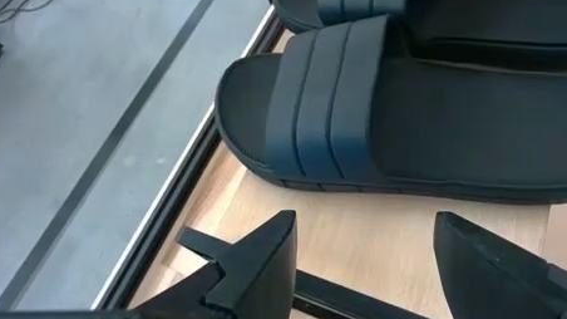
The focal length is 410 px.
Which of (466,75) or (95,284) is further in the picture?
(95,284)

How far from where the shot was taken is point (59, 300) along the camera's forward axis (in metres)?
1.511

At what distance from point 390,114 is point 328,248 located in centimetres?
9.6

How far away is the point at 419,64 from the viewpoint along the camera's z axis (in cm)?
27.6

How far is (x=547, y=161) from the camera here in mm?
218

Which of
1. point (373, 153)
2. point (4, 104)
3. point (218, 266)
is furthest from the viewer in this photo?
point (4, 104)

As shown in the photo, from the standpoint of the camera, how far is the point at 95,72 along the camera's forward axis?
6.856 feet

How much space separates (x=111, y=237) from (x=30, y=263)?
340mm

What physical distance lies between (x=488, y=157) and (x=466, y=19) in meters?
0.110

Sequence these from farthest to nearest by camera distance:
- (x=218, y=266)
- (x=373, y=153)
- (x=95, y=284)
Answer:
(x=95, y=284) → (x=373, y=153) → (x=218, y=266)

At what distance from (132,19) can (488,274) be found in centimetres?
243.2

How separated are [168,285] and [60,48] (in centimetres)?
221.6

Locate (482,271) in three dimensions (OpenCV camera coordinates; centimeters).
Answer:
(3.8, 2.2, 7.5)

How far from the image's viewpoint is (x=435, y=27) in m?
0.281

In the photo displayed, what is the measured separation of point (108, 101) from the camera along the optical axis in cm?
195.9

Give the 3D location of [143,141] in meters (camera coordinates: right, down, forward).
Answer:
(-0.576, -0.076, 1.768)

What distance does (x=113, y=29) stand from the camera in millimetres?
2229

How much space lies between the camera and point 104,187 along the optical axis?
1.708m

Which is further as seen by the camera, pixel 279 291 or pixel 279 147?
pixel 279 147

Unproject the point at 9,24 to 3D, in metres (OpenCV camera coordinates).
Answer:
(-1.569, -0.779, 2.514)

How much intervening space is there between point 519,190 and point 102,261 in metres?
1.567

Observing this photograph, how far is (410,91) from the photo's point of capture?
0.267 meters

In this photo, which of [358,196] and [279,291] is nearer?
[279,291]
